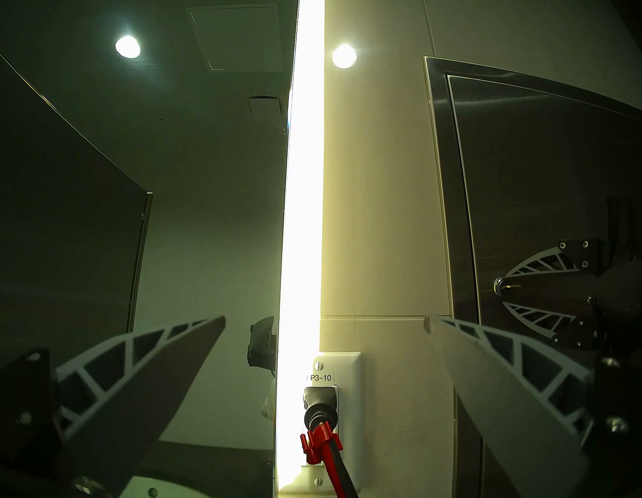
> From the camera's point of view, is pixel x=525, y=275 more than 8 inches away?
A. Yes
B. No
A
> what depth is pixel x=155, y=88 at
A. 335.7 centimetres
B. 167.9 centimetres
B
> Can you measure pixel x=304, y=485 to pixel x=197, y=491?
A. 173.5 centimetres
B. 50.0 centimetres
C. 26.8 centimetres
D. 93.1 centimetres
B
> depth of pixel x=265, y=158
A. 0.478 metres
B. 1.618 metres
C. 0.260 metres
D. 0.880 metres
B
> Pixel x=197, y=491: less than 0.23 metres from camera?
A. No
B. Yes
A
